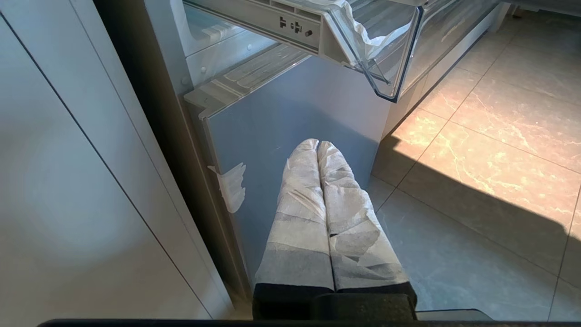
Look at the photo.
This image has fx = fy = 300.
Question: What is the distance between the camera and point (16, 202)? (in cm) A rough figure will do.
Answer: Roughly 29 centimetres

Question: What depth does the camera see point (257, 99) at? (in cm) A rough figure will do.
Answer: Roughly 38 centimetres

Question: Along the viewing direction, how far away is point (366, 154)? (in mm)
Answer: Roughly 931 millimetres

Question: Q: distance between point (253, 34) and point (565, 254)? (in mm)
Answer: Roughly 1315 millimetres

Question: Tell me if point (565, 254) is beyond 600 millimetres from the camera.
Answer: Yep

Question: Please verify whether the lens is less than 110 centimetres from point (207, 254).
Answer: Yep

